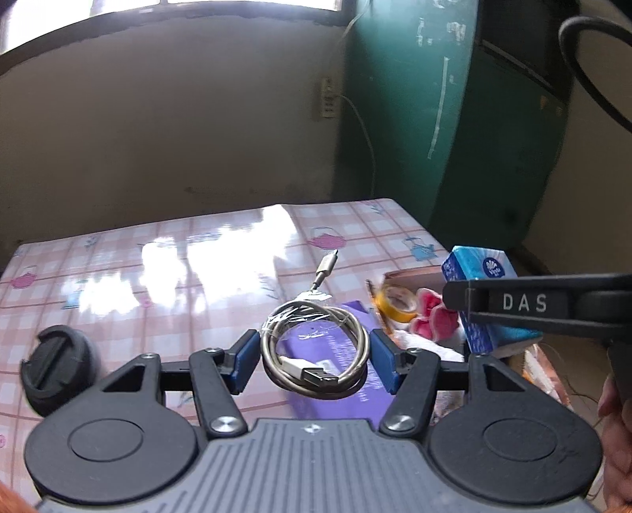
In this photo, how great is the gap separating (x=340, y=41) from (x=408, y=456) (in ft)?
3.991

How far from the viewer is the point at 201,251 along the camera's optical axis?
44.3cm

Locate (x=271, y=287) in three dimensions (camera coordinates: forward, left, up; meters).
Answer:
(0.404, 0.061, -0.022)

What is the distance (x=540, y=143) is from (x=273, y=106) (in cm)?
100.1

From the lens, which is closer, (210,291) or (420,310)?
(420,310)

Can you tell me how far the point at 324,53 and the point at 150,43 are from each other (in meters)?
0.620

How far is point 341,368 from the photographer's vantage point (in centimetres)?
23.1

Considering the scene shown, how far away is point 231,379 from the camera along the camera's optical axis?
9.9 centimetres

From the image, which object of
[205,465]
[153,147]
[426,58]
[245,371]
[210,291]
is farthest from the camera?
[153,147]

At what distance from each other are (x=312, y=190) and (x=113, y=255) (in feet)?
3.138

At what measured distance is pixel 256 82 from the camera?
0.856 metres

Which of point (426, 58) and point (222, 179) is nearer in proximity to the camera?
point (426, 58)

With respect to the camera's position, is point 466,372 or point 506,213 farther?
point 506,213

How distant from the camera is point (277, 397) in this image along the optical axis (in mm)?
279

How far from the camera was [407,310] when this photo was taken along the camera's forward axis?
35.2 centimetres

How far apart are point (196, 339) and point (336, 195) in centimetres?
105.8

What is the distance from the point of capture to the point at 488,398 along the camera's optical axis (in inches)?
2.52

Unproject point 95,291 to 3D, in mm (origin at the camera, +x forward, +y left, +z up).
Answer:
(348, 327, -29)

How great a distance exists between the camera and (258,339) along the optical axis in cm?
13.8

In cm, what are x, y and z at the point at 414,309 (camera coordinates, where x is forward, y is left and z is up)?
(36.2, -12.6, -4.8)

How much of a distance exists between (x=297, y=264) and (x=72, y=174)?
931 millimetres

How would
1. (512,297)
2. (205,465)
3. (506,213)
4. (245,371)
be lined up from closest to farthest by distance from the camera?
(205,465), (512,297), (245,371), (506,213)

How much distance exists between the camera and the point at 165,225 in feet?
1.595
